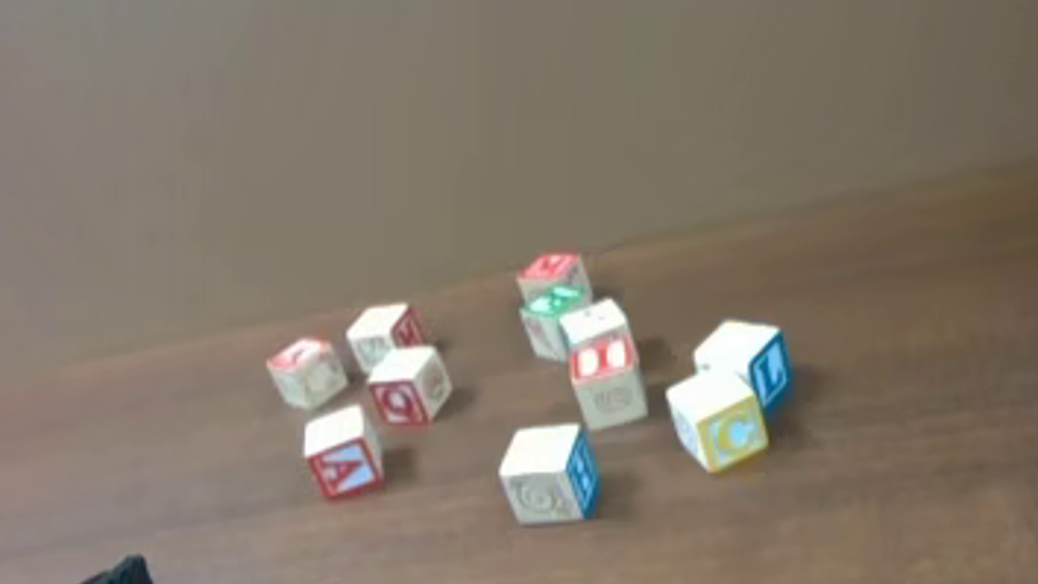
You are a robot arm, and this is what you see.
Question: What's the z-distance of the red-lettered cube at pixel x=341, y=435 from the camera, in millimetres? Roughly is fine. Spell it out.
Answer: four hundred fifty-nine millimetres

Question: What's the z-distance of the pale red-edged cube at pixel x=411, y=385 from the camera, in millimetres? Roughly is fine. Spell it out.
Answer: four hundred ninety-nine millimetres

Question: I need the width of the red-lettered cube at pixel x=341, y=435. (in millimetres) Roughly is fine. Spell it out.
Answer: thirty-three millimetres

